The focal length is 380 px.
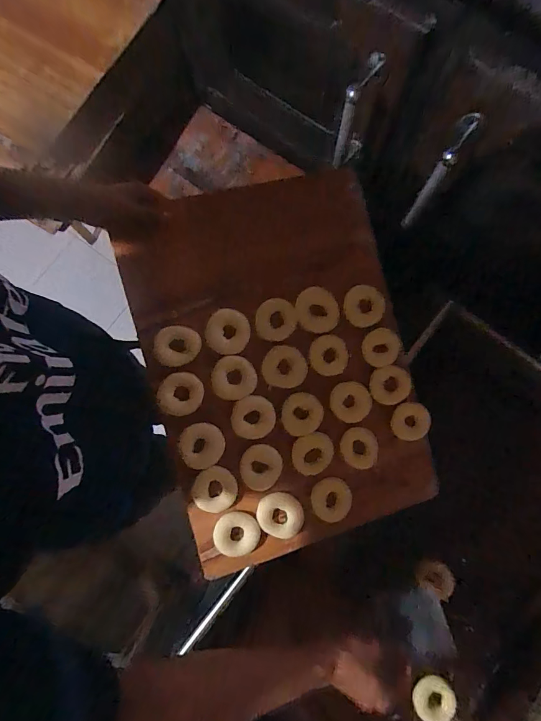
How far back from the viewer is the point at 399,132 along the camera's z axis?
0.75 meters

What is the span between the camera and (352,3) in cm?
57.4

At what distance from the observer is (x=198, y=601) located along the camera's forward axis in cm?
123.1

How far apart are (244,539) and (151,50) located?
46.01 inches

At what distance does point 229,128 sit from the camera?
1044 millimetres

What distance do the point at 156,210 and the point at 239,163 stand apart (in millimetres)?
554

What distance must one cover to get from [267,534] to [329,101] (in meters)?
0.85

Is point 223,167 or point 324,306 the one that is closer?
point 324,306

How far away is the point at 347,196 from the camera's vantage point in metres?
0.68

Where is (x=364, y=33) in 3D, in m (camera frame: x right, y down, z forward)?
(0.152, -0.527, 0.607)

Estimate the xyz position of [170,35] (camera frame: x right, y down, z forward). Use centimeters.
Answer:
(-24.0, -77.9, 90.2)

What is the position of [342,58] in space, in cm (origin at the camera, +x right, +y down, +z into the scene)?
(12.8, -53.7, 67.1)

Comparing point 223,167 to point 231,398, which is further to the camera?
point 223,167

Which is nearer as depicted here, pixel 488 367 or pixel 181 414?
pixel 181 414

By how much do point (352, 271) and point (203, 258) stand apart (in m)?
0.26

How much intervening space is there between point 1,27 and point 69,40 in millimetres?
156

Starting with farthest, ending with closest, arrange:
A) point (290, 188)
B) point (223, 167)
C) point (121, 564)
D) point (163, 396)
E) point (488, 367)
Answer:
point (121, 564), point (223, 167), point (488, 367), point (290, 188), point (163, 396)

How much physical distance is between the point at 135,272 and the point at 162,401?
8.51 inches

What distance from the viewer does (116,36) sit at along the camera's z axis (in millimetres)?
873

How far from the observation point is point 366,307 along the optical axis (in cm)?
65.8

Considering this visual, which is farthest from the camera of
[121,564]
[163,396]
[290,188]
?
[121,564]

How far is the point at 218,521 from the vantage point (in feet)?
2.00

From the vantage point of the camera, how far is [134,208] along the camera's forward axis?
0.60 m
